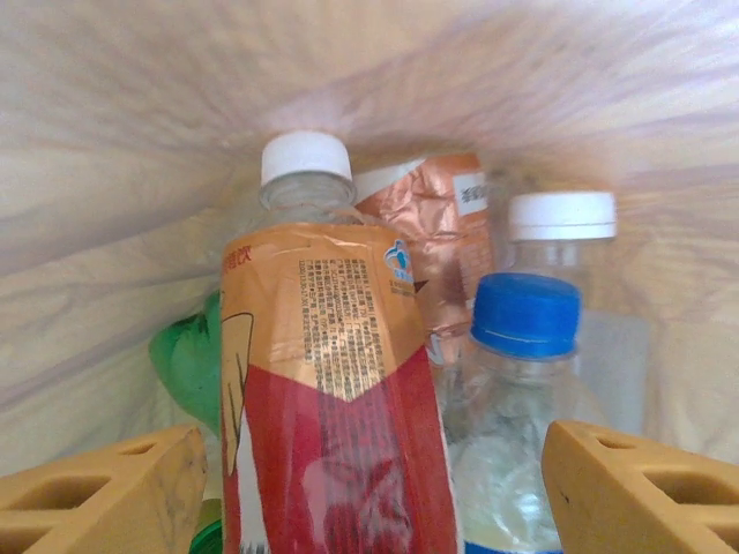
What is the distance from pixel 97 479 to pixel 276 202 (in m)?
0.078

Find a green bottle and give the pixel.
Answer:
[186, 369]

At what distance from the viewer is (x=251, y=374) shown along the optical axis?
0.342 feet

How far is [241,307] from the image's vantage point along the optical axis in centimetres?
11.1

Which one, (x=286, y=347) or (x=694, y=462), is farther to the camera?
(x=286, y=347)

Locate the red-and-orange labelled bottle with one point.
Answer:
(336, 392)

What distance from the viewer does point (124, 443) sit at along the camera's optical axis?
0.272 ft

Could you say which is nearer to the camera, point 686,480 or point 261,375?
point 686,480

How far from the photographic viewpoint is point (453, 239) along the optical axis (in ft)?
0.518

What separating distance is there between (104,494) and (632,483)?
0.077 m

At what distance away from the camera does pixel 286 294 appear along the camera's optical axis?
0.355 ft

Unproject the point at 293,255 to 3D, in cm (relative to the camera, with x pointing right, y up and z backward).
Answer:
(-1.7, 0.5, -11.2)

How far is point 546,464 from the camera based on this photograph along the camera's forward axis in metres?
0.093

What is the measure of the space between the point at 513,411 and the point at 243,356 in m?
0.078

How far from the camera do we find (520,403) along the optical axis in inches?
5.13

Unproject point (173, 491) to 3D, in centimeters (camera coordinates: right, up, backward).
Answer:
(-3.4, -3.8, -8.1)

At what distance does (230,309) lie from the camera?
11.3cm

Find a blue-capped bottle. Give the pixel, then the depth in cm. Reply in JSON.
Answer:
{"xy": [525, 346], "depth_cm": 12.6}

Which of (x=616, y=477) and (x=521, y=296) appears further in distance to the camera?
(x=521, y=296)

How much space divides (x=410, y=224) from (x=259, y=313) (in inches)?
2.72

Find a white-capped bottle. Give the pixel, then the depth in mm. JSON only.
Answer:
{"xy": [562, 231], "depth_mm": 160}
